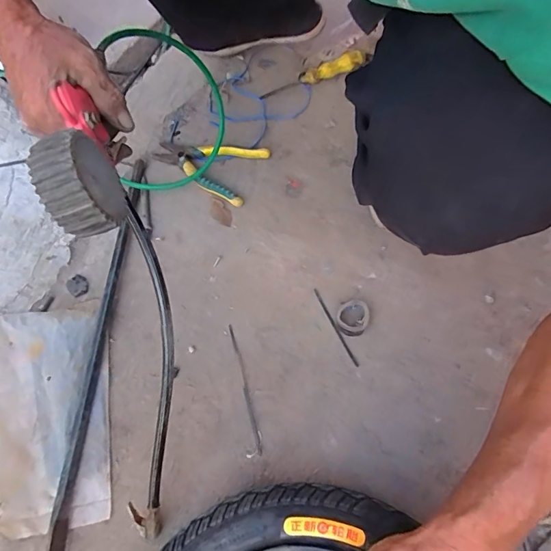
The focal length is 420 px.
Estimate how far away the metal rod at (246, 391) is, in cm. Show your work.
Opposite edges: (231, 324), (250, 458)
Physical size parallel to the image plane ~ 15.9 cm
Size in the image = sqrt((250 - 231)**2 + (458 - 324)**2) = 135 px
Depth = focal length * physical size / size in the image = 420 * 15.9 / 135 = 49.5 cm
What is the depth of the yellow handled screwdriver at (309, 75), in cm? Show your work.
Opposite edges: (263, 99), (366, 52)
Physical size parallel to the image plane ~ 19.9 cm
Size in the image = sqrt((366 - 263)**2 + (99 - 52)**2) = 113 px
Depth = focal length * physical size / size in the image = 420 * 19.9 / 113 = 74.0 cm
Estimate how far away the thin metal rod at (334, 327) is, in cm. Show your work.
Opposite edges: (314, 289), (358, 367)
Physical size parallel to the image plane ~ 11.0 cm
Size in the image = sqrt((358 - 314)**2 + (367 - 289)**2) = 90 px
Depth = focal length * physical size / size in the image = 420 * 11.0 / 90 = 51.3 cm
